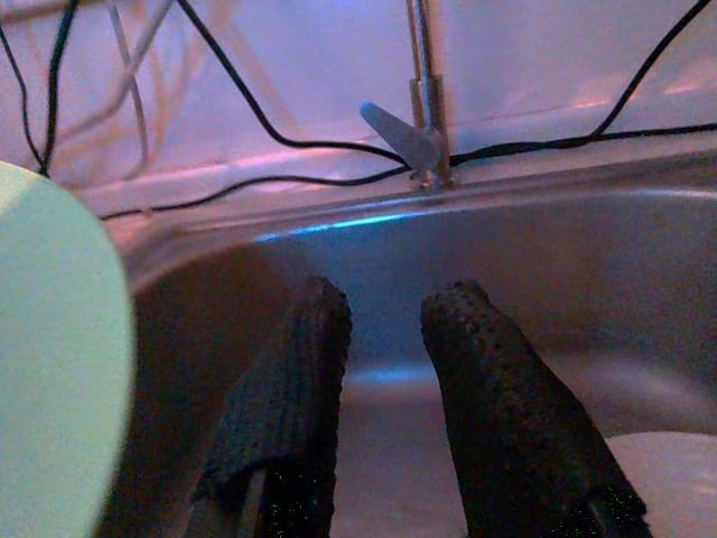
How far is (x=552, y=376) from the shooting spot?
0.07m

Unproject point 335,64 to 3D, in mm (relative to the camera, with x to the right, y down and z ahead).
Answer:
(-21, -177, 400)

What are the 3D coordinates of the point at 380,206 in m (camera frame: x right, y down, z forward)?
(0.018, -0.047, 0.377)

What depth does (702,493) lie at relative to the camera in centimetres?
25.9

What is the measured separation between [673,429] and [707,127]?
25.4 cm

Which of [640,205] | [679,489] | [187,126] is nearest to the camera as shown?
[679,489]

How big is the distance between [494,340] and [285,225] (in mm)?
328

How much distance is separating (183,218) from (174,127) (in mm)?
91

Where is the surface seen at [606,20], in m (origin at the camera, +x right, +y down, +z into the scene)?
(0.205, -0.200, 0.370)

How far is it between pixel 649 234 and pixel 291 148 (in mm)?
319

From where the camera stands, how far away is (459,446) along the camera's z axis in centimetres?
7.7

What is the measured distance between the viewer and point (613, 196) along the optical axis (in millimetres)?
333

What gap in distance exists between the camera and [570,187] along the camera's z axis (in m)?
0.35

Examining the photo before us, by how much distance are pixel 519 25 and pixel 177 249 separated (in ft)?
1.14

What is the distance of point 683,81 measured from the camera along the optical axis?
1.266 ft

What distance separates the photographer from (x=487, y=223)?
359 millimetres

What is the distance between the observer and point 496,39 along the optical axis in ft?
1.26

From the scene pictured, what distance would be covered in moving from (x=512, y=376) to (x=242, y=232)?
13.81 inches

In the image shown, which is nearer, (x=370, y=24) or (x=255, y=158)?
(x=370, y=24)

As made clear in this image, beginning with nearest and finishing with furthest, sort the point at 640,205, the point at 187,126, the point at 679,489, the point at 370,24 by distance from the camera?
the point at 679,489, the point at 640,205, the point at 370,24, the point at 187,126

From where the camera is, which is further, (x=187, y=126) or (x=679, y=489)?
(x=187, y=126)

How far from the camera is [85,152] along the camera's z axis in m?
0.46

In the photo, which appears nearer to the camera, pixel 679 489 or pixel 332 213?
pixel 679 489
